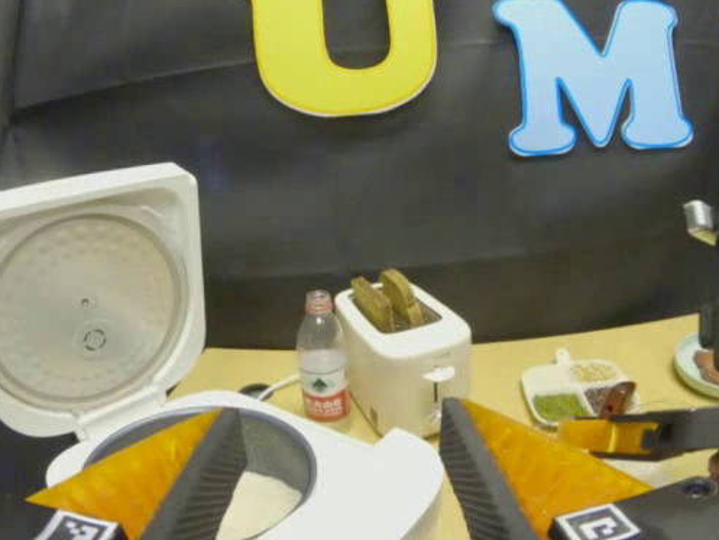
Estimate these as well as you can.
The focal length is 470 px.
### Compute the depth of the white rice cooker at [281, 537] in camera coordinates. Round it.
About 26 centimeters

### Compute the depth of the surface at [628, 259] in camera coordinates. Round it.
About 78 centimeters

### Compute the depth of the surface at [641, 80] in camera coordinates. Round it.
About 65 centimeters

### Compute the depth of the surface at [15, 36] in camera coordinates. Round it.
About 62 centimeters

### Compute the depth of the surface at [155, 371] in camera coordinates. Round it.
About 45 centimeters

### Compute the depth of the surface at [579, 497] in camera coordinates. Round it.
About 9 centimeters

